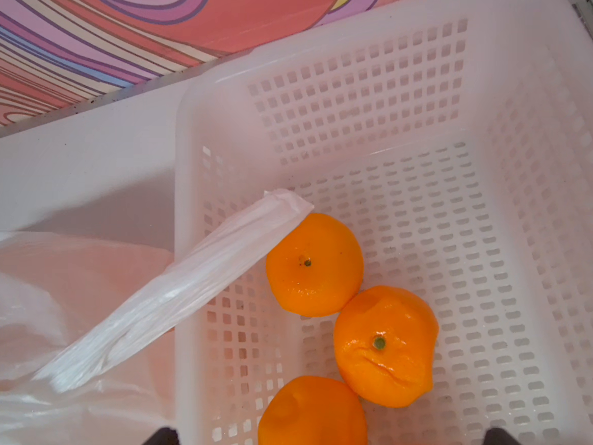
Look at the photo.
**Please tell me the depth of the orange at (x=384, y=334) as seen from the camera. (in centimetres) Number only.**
22.4

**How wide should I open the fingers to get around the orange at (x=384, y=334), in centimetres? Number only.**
6.6

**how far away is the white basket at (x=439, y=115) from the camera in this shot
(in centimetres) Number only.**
30.1

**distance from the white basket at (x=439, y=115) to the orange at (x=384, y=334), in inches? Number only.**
7.4

